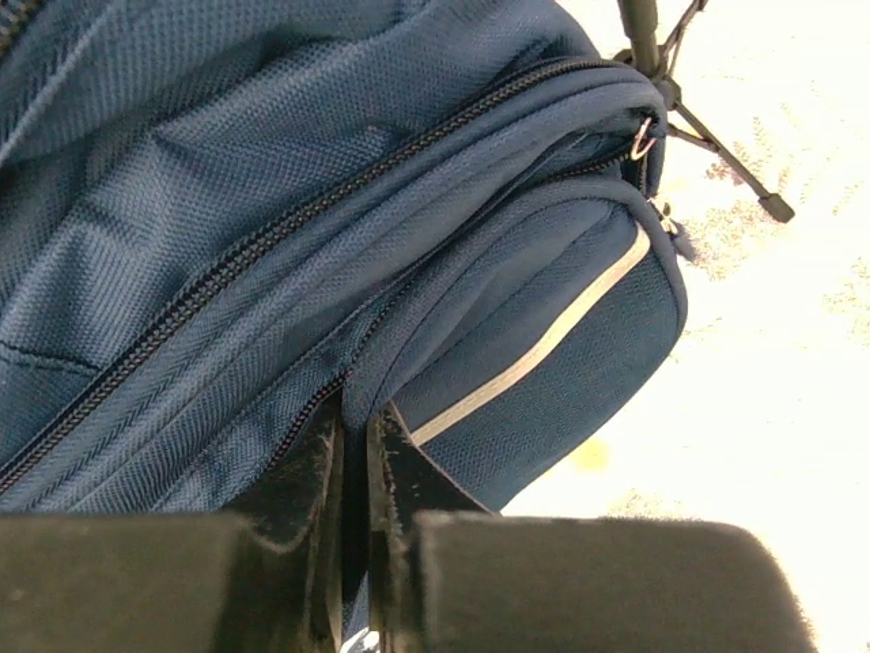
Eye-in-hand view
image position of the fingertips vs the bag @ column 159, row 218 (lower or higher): Lower
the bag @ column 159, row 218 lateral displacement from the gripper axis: 36 millimeters left
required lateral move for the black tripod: Right
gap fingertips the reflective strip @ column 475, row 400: 31 millimeters
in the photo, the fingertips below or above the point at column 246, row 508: Above
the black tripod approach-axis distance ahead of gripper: 268 millimeters
